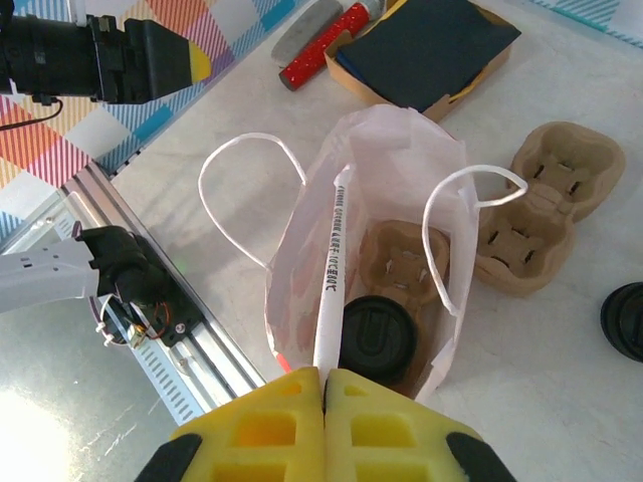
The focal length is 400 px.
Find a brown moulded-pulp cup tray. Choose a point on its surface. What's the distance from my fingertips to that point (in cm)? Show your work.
Where the fingertips would meet: pixel (323, 391), depth ≈ 9.3 cm
Brown moulded-pulp cup tray: pixel (573, 165), depth ≈ 49.0 cm
Ahead = object depth − fingertip depth = 49.0 − 9.3 = 39.7 cm
Right of the fingertips ≈ 31.9 cm
Down from the fingertips ≈ -13.2 cm
Total distance = √(ahead² + right² + down²) = √(39.7² + 31.9² + (-13.2)²) = 52.6 cm
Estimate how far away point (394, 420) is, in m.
0.070
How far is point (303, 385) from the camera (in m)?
0.082
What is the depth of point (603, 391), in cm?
44.3
